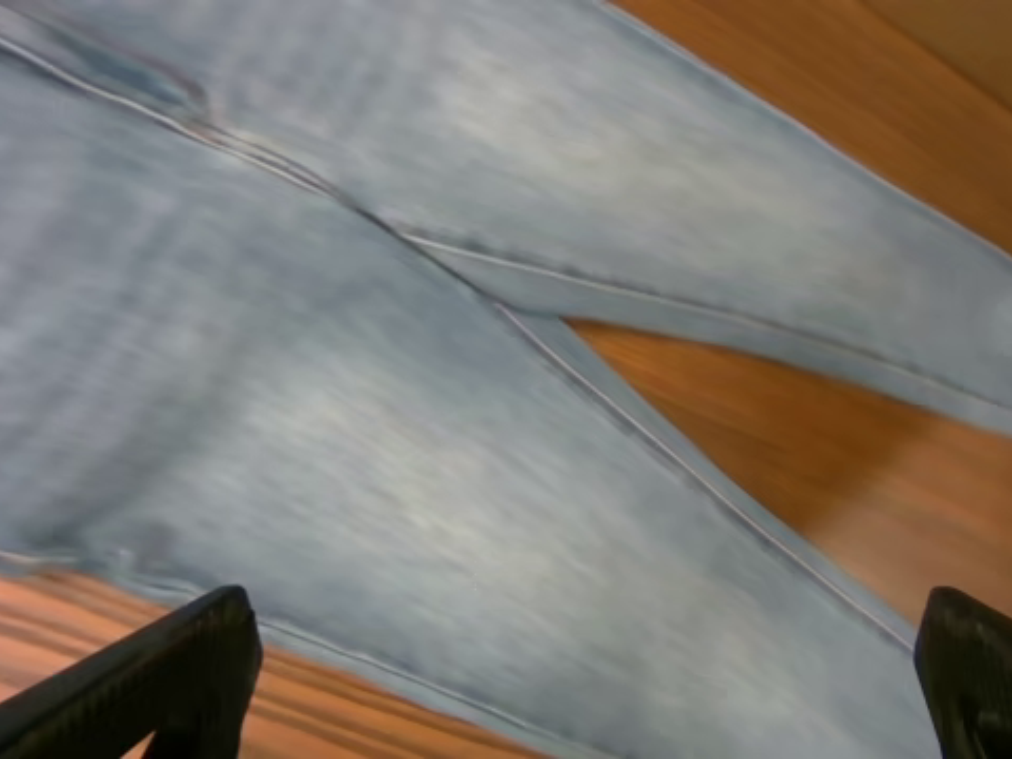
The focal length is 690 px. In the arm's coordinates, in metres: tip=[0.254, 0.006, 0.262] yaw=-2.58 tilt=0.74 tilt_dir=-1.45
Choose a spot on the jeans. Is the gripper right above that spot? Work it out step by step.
Jeans: at (281, 207)
Where the gripper would land: (392, 545)
Gap right in the picture ≈ -0.068 m
Gap up in the picture ≈ 0.172 m
Picture right, in the arm's axes = (cos(yaw), sin(yaw)) = (cos(-2.58), sin(-2.58)) = (-0.846, -0.533)
Picture up, in the arm's axes = (-sin(yaw), cos(yaw)) = (0.533, -0.846)
Move = gap right · picture right + gap up · picture up = -0.068 · (-0.846, -0.533) + 0.172 · (0.533, -0.846) = (0.149, -0.109) m
Goal = tip + move = (0.254, 0.006) + (0.149, -0.109) = (0.403, -0.103) m
Length of the move = √(0.149² + (-0.109)²) = 0.185 m
Lined up (within 0.02 m)? 0.185 ≥ 0.02, so no
